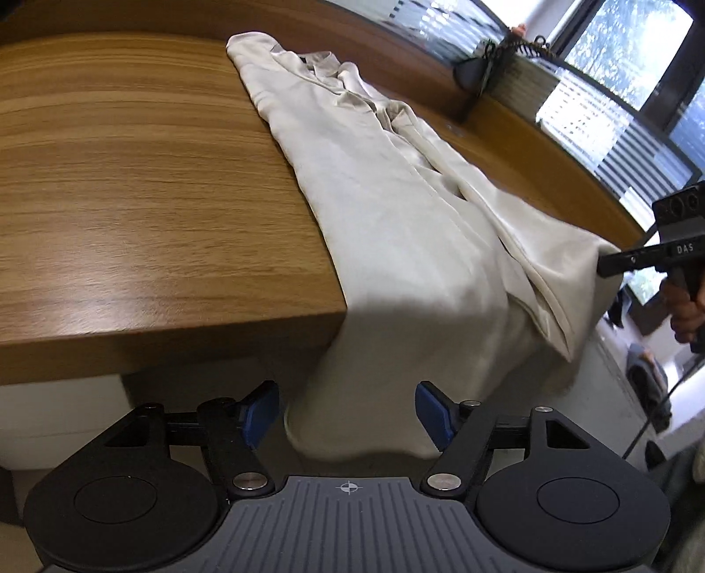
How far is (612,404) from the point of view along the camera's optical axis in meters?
0.564

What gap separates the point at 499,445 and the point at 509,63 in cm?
97.3

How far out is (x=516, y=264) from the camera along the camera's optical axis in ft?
0.669

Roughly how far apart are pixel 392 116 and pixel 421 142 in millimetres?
52

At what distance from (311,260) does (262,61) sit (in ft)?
1.166

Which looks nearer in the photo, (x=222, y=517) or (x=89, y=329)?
(x=222, y=517)

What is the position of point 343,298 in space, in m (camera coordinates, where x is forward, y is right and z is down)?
(0.128, -0.003, 0.001)

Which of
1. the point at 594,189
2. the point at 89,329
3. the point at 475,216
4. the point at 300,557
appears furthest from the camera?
the point at 594,189

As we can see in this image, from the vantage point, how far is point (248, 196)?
0.470ft

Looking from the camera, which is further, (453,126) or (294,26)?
(453,126)

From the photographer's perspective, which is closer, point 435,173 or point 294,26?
point 435,173

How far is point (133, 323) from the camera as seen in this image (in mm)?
79

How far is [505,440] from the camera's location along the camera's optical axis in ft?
0.262

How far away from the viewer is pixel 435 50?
60.2cm

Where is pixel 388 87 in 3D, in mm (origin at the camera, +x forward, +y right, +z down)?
(644, 87, -486)

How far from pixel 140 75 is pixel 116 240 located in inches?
9.02

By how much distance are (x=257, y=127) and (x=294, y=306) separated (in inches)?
6.22

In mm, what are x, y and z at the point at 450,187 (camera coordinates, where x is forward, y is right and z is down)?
(239, 78, -85)

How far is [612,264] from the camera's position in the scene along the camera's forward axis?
0.697 ft

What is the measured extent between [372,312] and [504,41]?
3.064 ft

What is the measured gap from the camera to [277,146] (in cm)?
19.3

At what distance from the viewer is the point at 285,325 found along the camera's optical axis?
0.366 ft

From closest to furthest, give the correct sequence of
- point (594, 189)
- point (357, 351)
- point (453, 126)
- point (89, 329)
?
1. point (89, 329)
2. point (357, 351)
3. point (594, 189)
4. point (453, 126)
